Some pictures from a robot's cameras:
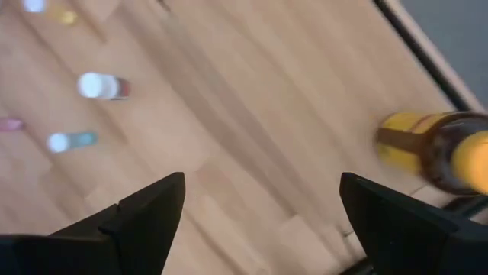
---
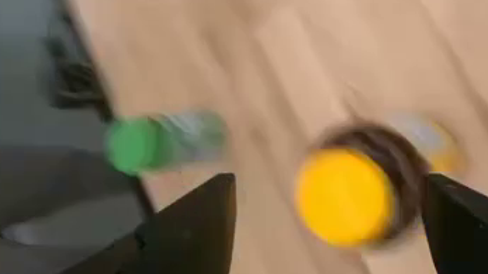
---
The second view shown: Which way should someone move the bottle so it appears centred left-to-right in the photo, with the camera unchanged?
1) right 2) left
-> 1)
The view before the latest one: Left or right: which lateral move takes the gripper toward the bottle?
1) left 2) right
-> 2)
